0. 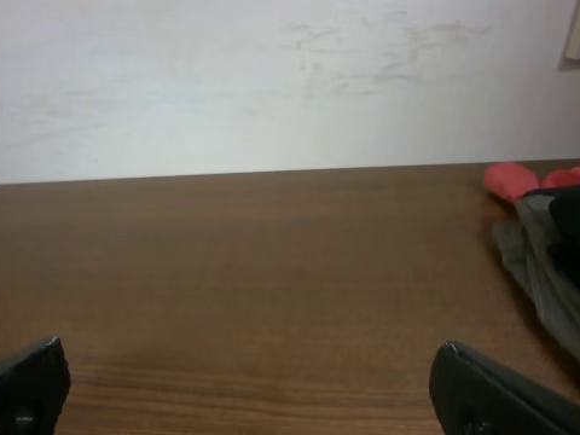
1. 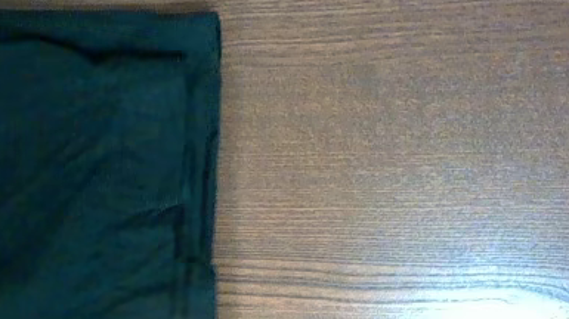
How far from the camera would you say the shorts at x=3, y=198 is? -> Somewhere near 350mm.
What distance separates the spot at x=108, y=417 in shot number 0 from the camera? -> 267mm.
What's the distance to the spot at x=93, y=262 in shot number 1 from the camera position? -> Around 347mm.
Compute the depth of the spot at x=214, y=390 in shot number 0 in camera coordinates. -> The camera is 286mm from the spot at x=214, y=390 in shot number 0.
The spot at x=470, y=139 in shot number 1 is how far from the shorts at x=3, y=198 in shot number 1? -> Roughly 344mm in a straight line.
